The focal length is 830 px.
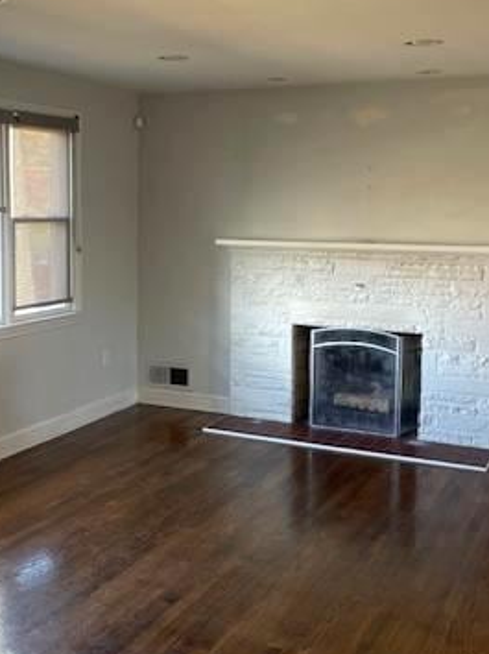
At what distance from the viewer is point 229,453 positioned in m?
5.33

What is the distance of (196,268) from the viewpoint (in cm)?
627

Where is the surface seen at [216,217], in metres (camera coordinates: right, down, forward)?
(-0.21, -0.83, 6.18)

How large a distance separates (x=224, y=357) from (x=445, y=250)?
184 cm

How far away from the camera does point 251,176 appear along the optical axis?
604 centimetres

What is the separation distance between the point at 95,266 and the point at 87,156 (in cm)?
79

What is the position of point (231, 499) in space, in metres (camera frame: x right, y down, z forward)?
(-0.07, 0.92, 4.52)

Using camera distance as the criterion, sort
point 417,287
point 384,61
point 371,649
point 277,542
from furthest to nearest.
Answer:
1. point 417,287
2. point 384,61
3. point 277,542
4. point 371,649

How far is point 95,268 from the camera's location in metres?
5.89

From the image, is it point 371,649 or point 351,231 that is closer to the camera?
point 371,649

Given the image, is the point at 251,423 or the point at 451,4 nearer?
the point at 451,4

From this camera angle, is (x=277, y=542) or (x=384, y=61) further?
(x=384, y=61)

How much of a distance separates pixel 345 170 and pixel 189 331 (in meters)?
1.70

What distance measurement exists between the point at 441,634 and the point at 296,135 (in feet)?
12.0

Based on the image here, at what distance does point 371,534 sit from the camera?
4.12 meters

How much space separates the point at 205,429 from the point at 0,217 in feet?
6.73

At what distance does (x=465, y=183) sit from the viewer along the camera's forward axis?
547cm

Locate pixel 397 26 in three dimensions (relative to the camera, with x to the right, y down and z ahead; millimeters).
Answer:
(697, -1367, 3731)

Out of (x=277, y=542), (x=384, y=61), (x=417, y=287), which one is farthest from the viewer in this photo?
(x=417, y=287)

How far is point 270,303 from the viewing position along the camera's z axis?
5991 millimetres

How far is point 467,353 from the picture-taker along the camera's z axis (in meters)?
5.48

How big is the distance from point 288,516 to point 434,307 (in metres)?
1.94

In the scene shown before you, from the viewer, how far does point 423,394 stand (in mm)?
5652
